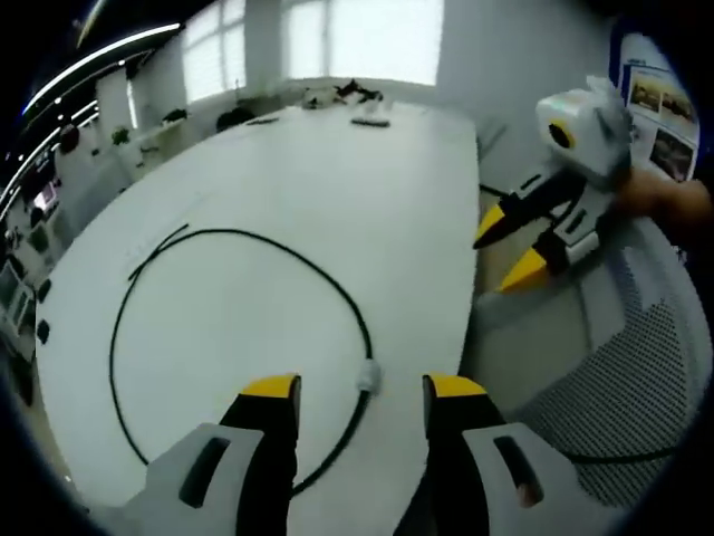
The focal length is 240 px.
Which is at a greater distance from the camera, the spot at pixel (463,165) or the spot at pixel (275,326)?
spot at pixel (463,165)

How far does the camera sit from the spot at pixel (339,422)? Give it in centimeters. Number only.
18.5

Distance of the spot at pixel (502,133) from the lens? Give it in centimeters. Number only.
157.8

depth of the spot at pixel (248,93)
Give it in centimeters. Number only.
194.8

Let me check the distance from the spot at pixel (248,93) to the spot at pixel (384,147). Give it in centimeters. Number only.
254.6

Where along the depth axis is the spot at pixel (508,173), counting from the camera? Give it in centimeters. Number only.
184.6

